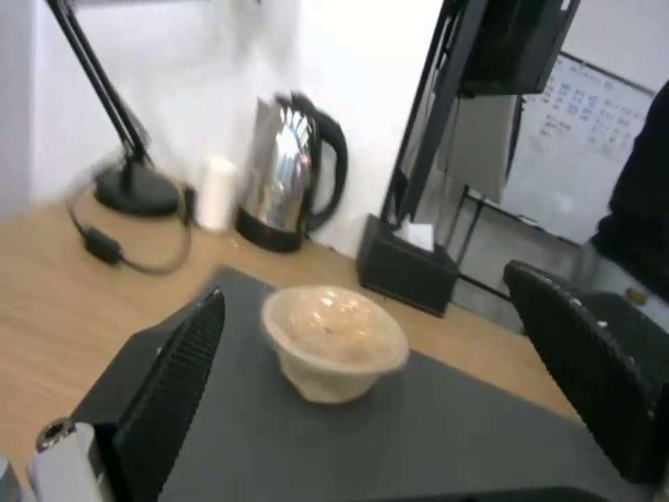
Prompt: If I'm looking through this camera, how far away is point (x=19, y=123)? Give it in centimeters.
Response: 77

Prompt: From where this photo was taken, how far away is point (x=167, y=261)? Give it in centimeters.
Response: 52

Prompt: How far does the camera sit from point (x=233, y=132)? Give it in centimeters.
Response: 80

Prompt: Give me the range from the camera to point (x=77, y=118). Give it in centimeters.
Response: 79

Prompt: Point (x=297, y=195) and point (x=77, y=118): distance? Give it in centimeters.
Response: 56

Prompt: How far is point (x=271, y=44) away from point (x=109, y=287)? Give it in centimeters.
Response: 51

